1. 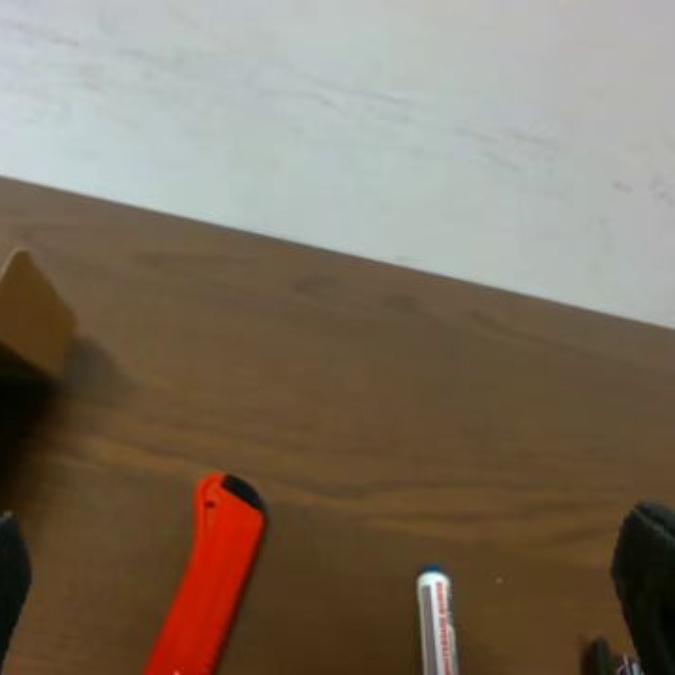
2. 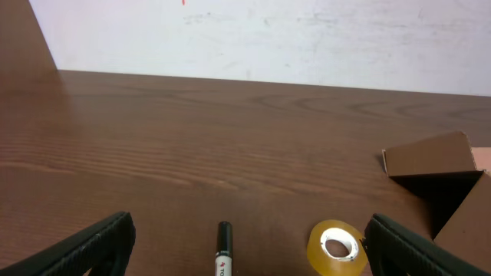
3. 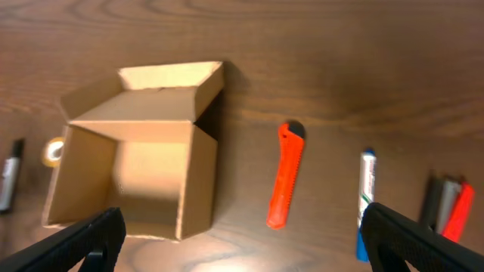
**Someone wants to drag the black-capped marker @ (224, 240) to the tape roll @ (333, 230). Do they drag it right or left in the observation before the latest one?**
right

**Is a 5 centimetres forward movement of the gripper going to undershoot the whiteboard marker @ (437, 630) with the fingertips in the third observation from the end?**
yes

